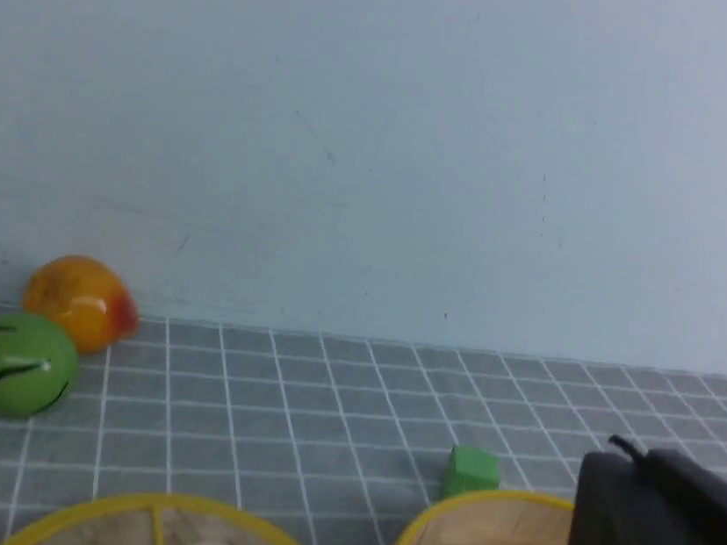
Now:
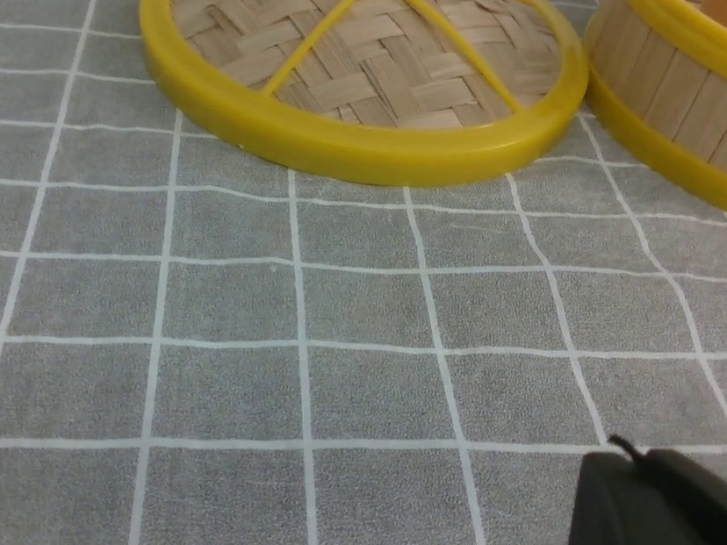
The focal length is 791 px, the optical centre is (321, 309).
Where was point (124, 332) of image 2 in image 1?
out of view
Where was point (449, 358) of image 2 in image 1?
out of view
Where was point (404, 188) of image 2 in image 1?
out of view
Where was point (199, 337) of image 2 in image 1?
out of view
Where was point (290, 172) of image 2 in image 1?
out of view
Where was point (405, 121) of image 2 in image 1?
out of view
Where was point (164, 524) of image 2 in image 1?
out of view
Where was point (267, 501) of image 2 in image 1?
out of view
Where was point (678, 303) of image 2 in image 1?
out of view
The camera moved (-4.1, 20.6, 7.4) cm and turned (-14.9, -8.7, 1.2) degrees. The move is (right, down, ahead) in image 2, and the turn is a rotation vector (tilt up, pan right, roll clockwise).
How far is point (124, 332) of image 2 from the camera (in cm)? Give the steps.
In image 1: out of view, so can't triangulate
Estimated depth ≈ 25.4 cm
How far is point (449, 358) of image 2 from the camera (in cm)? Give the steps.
In image 1: out of view, so can't triangulate
Estimated depth ≈ 26.5 cm
